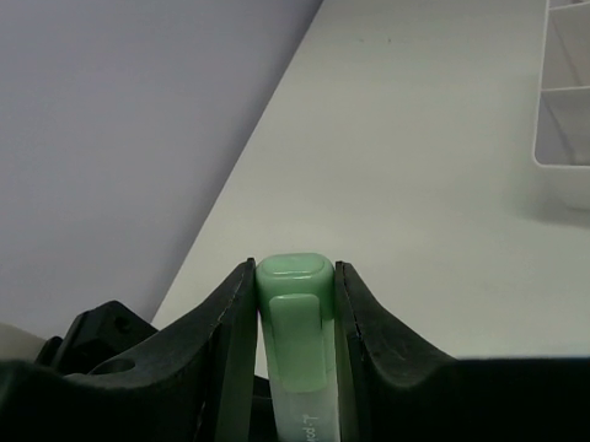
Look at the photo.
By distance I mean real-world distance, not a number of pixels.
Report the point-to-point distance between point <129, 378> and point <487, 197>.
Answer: Just about 40 centimetres.
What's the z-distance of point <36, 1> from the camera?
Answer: Looks like 54 centimetres.
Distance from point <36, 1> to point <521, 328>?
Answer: About 58 centimetres, straight-line.
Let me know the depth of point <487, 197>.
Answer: Roughly 42 centimetres.
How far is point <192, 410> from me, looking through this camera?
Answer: Maybe 7 centimetres.
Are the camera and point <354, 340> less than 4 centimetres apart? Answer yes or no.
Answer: No.
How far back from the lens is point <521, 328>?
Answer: It's roughly 35 centimetres from the lens.
